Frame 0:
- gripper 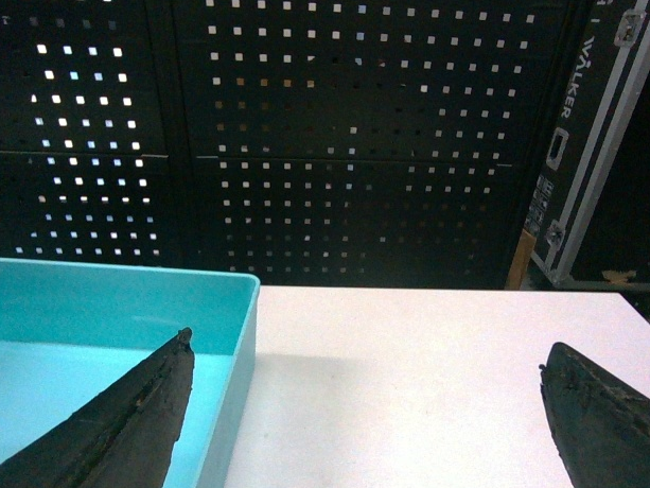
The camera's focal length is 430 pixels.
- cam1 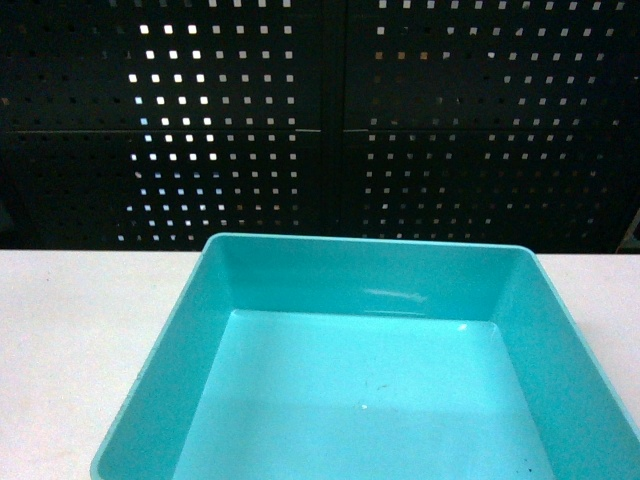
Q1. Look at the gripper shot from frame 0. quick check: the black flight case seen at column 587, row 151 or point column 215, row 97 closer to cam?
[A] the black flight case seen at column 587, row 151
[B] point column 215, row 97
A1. B

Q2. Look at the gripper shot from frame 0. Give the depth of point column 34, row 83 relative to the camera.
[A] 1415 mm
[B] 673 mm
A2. B

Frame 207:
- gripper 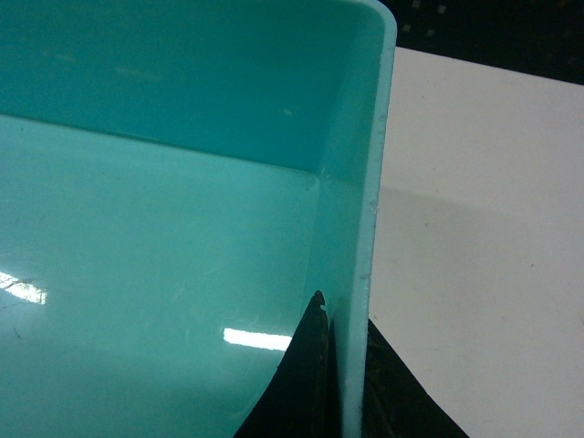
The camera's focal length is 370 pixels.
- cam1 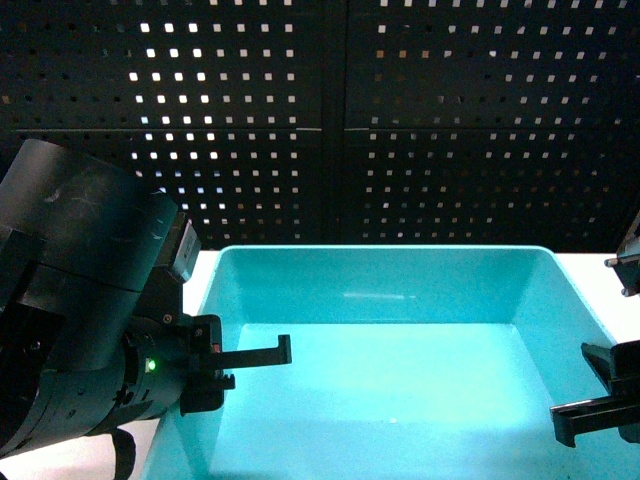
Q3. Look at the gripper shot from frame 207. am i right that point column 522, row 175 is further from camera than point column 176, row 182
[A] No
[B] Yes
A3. B

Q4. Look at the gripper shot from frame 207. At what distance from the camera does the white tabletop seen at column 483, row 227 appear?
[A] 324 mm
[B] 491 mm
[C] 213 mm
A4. C

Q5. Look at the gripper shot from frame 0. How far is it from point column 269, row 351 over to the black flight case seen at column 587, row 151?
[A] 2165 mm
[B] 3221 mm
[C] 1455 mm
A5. C

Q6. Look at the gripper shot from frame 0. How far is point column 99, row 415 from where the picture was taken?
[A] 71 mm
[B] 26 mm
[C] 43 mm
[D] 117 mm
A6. A

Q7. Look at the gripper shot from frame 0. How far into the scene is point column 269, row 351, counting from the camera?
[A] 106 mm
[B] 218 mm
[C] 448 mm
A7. C

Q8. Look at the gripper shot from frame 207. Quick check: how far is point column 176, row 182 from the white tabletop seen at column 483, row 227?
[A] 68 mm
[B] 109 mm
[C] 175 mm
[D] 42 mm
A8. C

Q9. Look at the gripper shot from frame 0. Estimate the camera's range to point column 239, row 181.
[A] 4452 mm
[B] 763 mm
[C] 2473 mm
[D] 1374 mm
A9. B

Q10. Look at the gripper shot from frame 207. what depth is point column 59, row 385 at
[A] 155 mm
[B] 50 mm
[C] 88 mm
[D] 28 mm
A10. A

